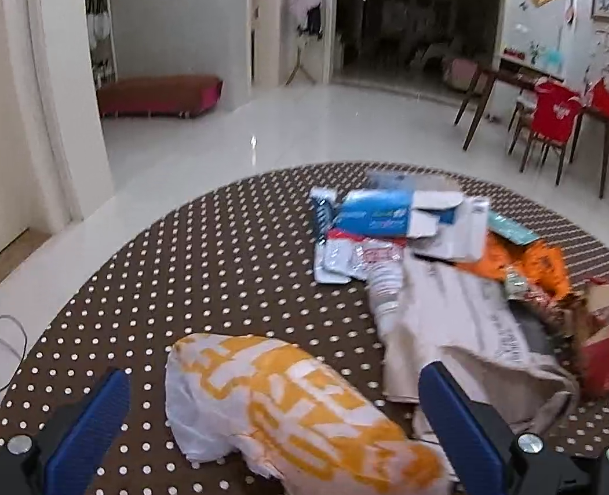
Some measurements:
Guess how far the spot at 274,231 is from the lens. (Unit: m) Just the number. 0.291
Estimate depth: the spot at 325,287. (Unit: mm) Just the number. 243
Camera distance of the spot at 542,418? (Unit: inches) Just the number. 5.5
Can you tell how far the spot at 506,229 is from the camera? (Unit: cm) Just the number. 25.8
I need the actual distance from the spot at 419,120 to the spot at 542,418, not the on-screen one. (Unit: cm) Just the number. 347.4
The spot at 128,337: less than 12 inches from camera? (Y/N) Y
